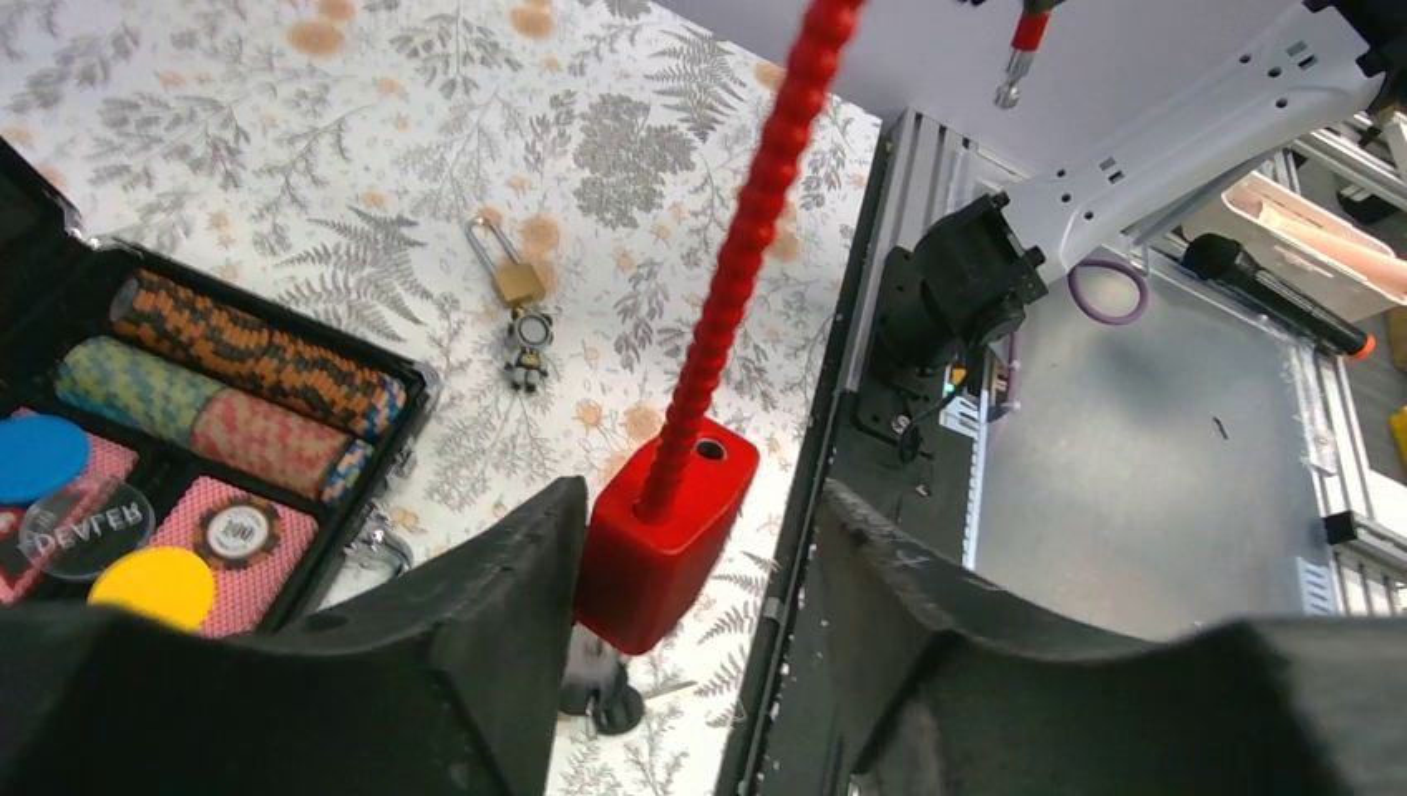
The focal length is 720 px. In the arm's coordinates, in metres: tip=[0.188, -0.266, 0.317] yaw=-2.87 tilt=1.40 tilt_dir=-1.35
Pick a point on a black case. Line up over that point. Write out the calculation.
Black case: at (65, 272)
Spot straight below the gripper: (538, 694)
Offset right in the picture ≈ -0.283 m
Offset up in the picture ≈ 0.195 m
Picture right, in the arm's axes = (cos(yaw), sin(yaw)) = (cos(-2.87), sin(-2.87)) = (-0.963, -0.268)
Picture up, in the arm's axes = (-sin(yaw), cos(yaw)) = (0.268, -0.963)
Move = offset right × picture right + offset up × picture up = -0.283 × (-0.963, -0.268) + 0.195 × (0.268, -0.963) = (0.325, -0.112) m
New position = tip + move = (0.188, -0.266) + (0.325, -0.112) = (0.513, -0.378) m
Length of the move = √(0.325² + (-0.112)²) = 0.344 m
Lined up already (within 0.02 m)? 0.344 ≥ 0.02, so no
